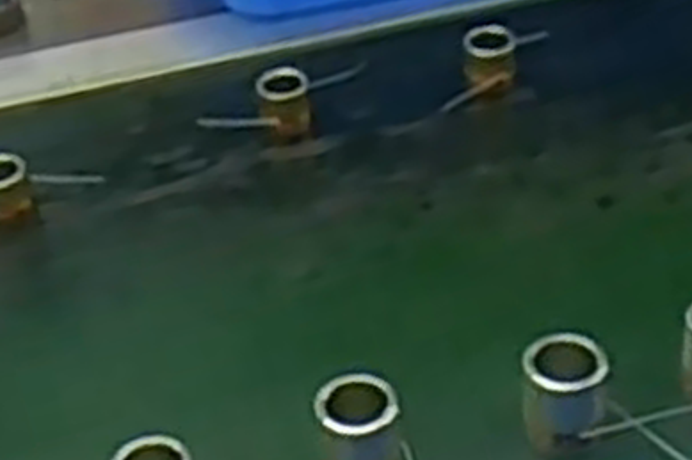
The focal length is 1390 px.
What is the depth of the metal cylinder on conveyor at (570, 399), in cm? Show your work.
Opposite edges: (562, 331), (562, 450)
Real size: about 3.5 cm
Size in the image = 450 - 331 = 119 px
Distance = focal length * real size / size in the image = 1390 * 3.5 / 119 = 40.9 cm
